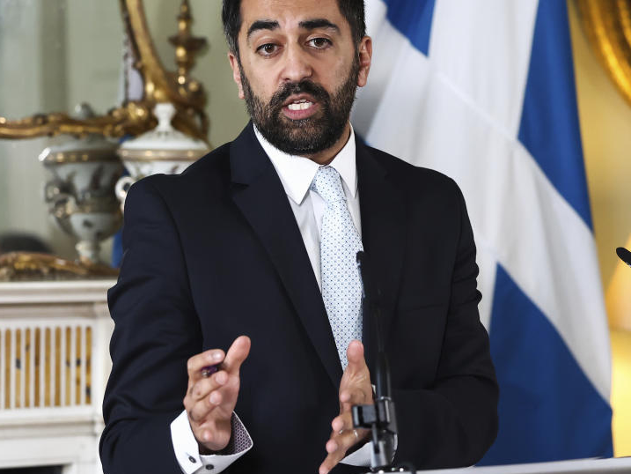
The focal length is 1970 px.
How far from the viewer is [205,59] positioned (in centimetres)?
529

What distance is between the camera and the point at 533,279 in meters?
4.58

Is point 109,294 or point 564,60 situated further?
point 564,60

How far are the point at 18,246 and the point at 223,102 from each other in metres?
0.84

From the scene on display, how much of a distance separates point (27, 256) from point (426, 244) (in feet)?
5.58

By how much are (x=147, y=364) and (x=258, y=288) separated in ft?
0.92

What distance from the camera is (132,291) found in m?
2.95

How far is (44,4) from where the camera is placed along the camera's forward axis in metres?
4.87

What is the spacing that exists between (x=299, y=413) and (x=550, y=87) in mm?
2005

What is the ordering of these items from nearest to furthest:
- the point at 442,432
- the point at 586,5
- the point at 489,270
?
the point at 442,432 → the point at 489,270 → the point at 586,5

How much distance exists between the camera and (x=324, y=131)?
10.6 ft

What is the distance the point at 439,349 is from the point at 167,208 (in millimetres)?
500

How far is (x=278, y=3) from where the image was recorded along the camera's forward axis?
10.6 feet

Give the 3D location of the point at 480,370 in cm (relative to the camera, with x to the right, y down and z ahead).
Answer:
(27, 22, 322)

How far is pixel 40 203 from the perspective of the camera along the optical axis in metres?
4.82

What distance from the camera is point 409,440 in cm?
274

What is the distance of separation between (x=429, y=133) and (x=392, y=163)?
997 millimetres

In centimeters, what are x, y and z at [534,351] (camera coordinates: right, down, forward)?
(51, 26, 456)

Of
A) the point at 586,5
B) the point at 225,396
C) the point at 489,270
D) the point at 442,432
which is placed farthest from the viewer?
the point at 586,5

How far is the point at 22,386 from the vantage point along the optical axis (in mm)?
4650

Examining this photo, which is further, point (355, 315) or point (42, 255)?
point (42, 255)

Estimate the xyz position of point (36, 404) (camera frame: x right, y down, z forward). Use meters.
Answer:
(-0.66, 0.40, 4.68)

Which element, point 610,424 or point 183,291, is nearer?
point 183,291
